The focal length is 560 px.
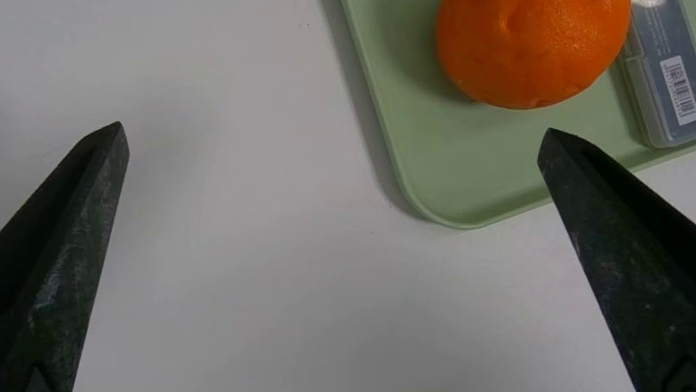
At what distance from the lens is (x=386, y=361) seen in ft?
0.900

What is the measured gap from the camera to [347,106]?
0.268 m

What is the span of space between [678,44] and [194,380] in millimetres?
289

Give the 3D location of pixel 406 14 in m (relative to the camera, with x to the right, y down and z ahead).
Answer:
(0.028, -0.090, 0.273)

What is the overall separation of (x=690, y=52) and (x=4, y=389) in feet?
1.079

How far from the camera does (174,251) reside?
9.79 inches

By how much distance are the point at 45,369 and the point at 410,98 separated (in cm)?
22.3

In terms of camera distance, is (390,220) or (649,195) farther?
(390,220)

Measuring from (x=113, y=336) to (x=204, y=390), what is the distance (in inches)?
1.89

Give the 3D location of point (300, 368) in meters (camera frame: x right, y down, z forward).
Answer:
(-0.023, 0.081, 0.264)

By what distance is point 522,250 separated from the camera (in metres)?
0.292

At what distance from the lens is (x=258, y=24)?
257 mm

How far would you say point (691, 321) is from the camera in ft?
0.270

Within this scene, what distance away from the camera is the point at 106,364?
0.242m

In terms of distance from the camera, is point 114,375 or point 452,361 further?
point 452,361

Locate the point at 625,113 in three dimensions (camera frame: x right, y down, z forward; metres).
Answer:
(0.144, -0.043, 0.303)

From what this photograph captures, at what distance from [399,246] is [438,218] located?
0.023 m

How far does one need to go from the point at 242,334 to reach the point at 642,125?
229 mm

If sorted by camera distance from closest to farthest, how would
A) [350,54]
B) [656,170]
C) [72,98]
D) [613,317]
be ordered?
[613,317] < [72,98] < [350,54] < [656,170]

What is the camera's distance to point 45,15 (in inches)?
9.18

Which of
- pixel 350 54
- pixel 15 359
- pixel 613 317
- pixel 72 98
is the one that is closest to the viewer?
pixel 15 359

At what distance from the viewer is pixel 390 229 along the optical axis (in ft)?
0.899

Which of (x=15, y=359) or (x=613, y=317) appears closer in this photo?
(x=15, y=359)
